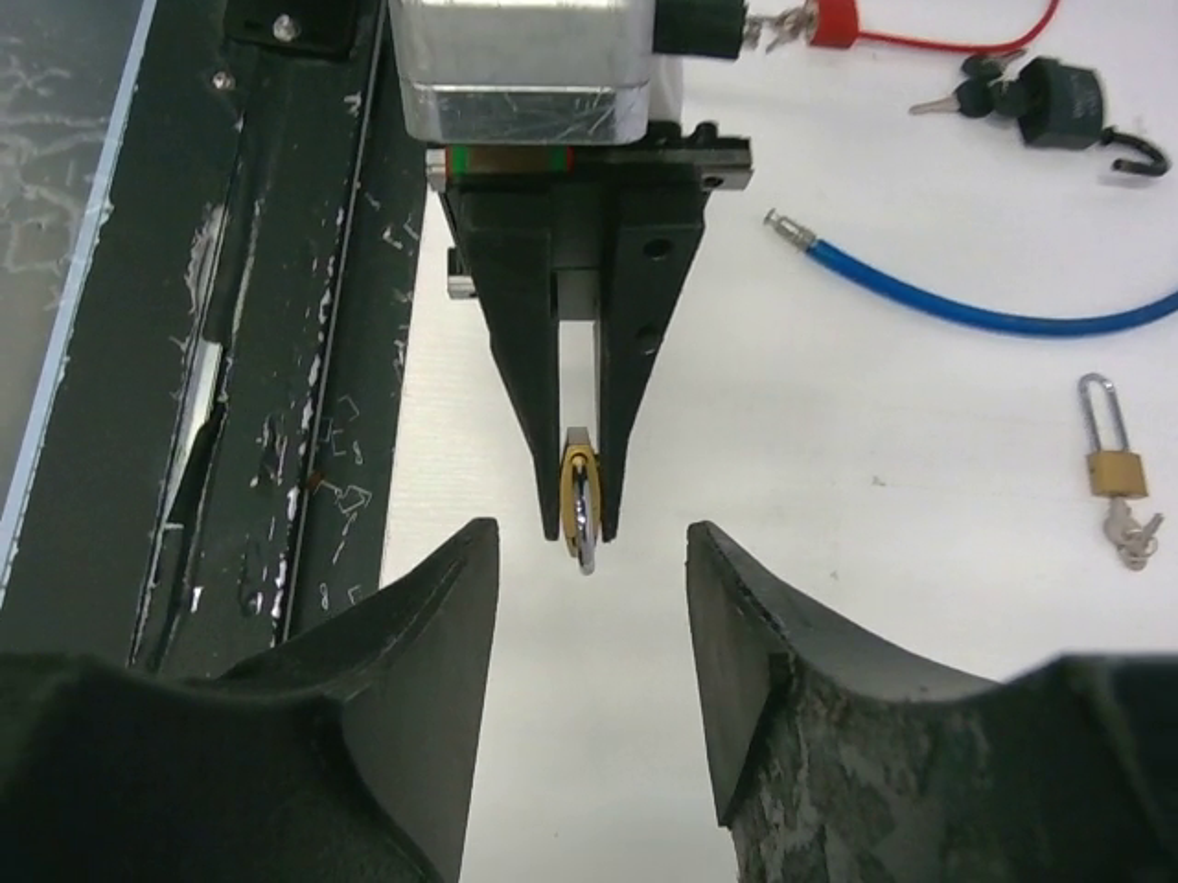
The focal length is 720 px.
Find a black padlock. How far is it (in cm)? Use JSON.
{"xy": [1064, 96], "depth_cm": 47.3}
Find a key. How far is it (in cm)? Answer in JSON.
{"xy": [970, 100], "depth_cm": 48.7}
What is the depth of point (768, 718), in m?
0.08
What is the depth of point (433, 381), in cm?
38.2
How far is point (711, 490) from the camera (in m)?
0.39
